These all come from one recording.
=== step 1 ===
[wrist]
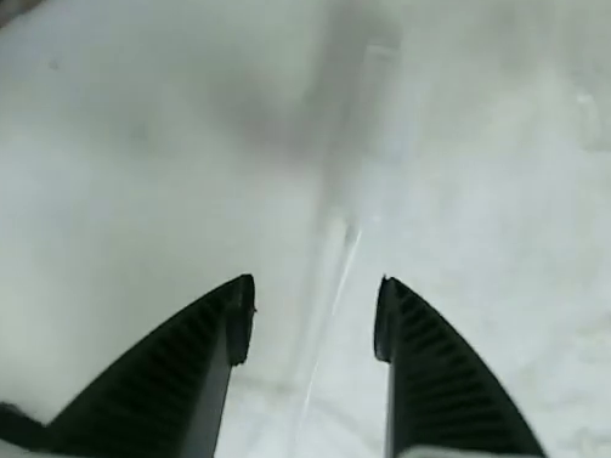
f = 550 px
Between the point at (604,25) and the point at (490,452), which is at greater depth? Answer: point at (604,25)
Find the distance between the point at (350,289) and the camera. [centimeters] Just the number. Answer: 16.4
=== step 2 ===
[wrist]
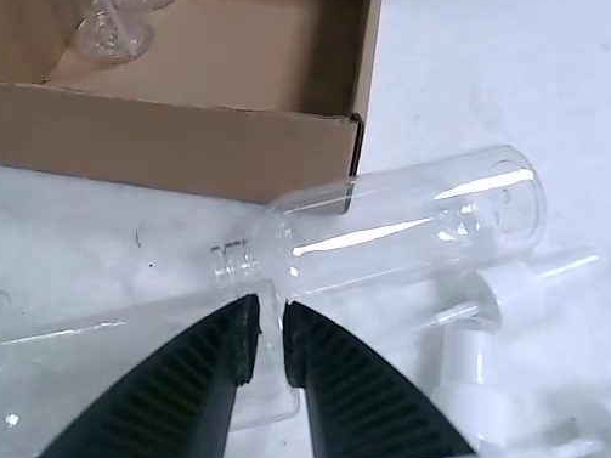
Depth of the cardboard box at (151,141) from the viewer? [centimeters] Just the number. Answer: 19.4
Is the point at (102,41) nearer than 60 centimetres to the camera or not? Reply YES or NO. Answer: YES.
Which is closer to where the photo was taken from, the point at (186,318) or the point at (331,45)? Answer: point at (186,318)
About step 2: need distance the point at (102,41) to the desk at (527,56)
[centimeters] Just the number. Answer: 20.9
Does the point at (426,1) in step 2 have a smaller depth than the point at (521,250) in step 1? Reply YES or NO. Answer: NO.
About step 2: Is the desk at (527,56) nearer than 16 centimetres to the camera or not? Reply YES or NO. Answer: NO.
